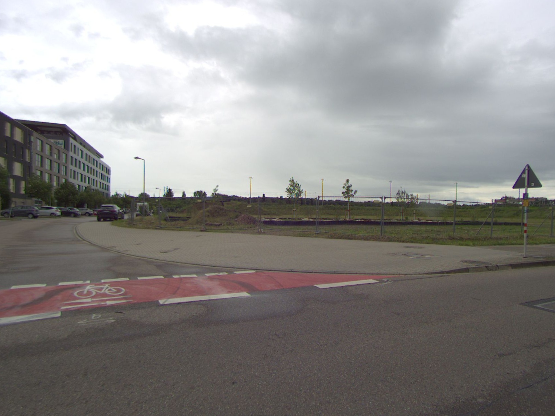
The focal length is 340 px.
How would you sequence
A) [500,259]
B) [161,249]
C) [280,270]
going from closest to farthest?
1. [280,270]
2. [500,259]
3. [161,249]

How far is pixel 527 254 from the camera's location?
10.8 meters

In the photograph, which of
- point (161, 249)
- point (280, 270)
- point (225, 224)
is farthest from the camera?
point (225, 224)

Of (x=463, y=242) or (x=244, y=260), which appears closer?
(x=244, y=260)

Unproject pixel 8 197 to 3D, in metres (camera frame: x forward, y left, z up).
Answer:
(50.37, 40.89, 1.54)

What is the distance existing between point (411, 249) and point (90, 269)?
9319mm

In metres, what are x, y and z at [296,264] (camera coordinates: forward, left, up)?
(8.41, -0.46, -1.33)

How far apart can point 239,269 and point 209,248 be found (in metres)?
3.75

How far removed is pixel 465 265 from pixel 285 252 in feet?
15.5

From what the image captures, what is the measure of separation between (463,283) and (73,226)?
23798 mm

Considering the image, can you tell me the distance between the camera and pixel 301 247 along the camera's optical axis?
1155 centimetres

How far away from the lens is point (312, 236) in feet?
52.1

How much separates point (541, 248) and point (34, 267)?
52.0ft

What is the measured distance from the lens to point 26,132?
6512cm

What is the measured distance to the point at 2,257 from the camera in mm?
8631

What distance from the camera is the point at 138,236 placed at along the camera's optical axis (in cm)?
1591

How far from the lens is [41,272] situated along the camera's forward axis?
681 cm

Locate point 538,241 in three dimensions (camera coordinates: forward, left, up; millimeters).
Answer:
(15783, -11672, -1429)

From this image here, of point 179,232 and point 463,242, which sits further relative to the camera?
point 179,232

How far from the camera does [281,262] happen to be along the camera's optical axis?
862 centimetres

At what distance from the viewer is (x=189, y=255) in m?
9.76

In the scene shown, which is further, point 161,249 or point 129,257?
point 161,249

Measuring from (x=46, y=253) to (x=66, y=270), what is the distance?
3.43 m
